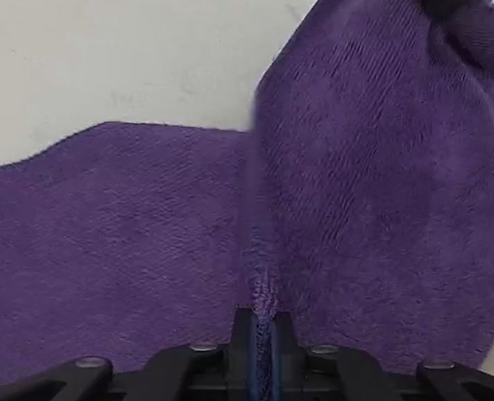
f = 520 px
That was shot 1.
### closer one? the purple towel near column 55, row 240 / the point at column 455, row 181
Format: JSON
{"result": "purple towel near column 55, row 240"}

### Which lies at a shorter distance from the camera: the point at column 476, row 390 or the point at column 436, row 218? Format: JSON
{"result": "point at column 476, row 390"}

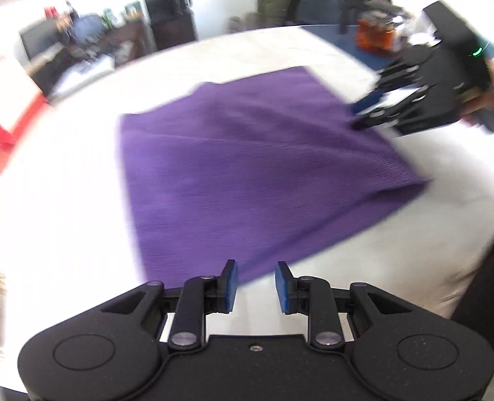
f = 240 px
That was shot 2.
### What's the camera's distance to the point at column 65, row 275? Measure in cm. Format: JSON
{"result_cm": 22.1}

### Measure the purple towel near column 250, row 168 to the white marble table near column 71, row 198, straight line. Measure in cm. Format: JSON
{"result_cm": 26.4}

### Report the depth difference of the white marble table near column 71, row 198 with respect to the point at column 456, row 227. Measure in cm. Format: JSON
{"result_cm": 9.0}

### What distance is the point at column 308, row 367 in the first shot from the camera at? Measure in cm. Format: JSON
{"result_cm": 11.1}

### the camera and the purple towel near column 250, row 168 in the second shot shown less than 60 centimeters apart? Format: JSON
{"result": true}

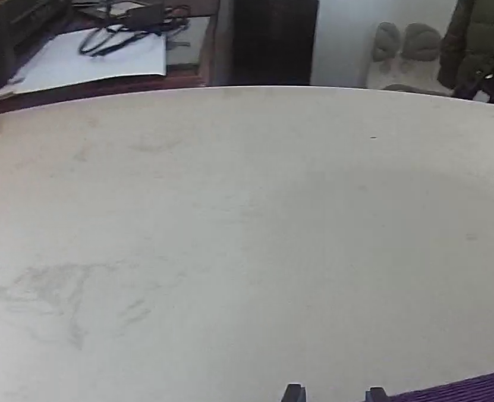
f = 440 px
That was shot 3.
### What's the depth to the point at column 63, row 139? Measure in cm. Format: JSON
{"result_cm": 39.5}

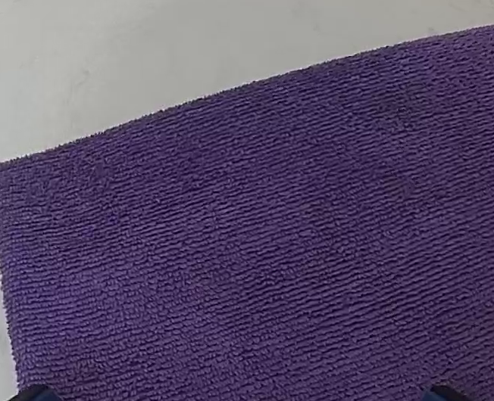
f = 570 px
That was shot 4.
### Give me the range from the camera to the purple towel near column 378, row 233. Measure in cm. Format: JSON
{"result_cm": 17.2}

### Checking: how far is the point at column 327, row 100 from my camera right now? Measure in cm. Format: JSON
{"result_cm": 19.9}

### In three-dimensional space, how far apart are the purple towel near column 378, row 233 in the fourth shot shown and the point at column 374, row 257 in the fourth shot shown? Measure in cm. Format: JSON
{"result_cm": 0.9}

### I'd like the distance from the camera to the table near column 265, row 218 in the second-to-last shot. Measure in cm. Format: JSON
{"result_cm": 29.2}

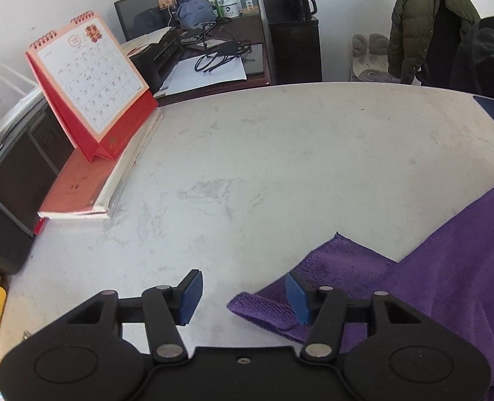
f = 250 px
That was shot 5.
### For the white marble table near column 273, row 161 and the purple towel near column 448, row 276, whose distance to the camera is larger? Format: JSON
{"result": "white marble table"}

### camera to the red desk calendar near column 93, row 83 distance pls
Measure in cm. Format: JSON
{"result_cm": 31.8}

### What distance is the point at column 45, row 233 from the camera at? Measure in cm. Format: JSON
{"result_cm": 35.3}

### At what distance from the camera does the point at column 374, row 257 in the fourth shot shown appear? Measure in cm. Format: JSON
{"result_cm": 16.8}

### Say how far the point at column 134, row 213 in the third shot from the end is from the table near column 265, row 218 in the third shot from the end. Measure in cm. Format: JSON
{"result_cm": 9.1}

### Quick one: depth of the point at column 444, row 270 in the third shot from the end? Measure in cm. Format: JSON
{"result_cm": 25.3}

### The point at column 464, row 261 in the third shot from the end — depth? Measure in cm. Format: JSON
{"result_cm": 25.7}

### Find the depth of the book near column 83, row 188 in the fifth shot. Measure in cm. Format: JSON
{"result_cm": 34.9}

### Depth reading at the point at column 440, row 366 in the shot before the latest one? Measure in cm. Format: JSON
{"result_cm": 14.9}

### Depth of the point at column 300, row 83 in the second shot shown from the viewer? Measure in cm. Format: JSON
{"result_cm": 36.0}

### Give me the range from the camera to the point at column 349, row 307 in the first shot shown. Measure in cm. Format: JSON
{"result_cm": 18.3}

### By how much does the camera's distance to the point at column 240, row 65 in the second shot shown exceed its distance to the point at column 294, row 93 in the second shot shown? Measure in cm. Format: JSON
{"result_cm": 8.6}

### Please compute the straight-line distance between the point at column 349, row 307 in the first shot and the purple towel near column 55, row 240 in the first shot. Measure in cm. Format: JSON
{"result_cm": 10.8}

